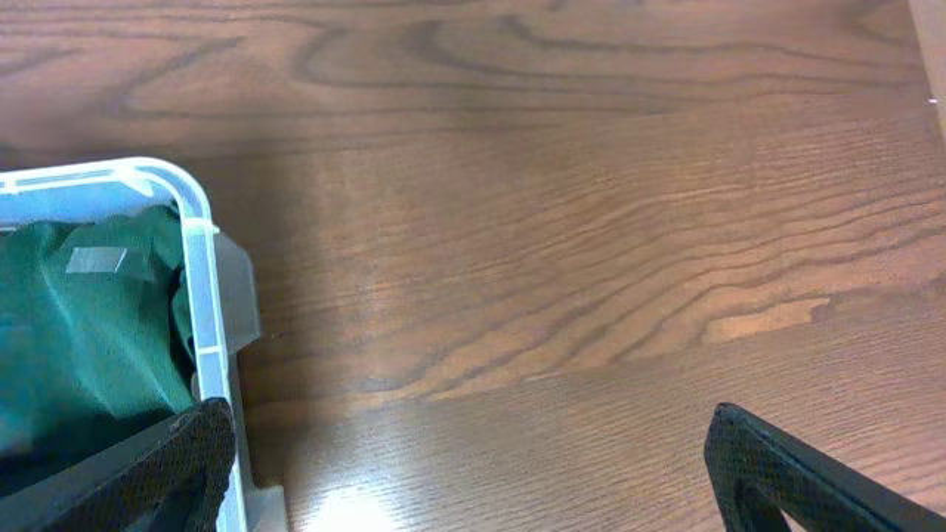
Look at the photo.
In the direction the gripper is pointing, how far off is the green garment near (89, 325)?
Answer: In the pointing direction, the distance still to close between the jaws and the green garment near (89, 325) is 10.5 centimeters.
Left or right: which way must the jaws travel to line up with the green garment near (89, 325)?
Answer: With the gripper as reference, the green garment near (89, 325) sits to the left.
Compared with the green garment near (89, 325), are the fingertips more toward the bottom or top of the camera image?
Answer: The fingertips are nearer the bottom of the camera image than the green garment near (89, 325).
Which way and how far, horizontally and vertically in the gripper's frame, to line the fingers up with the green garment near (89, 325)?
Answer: The alignment correction needed for the green garment near (89, 325) in the gripper's own frame is 16.7 centimeters left and 4.0 centimeters down.
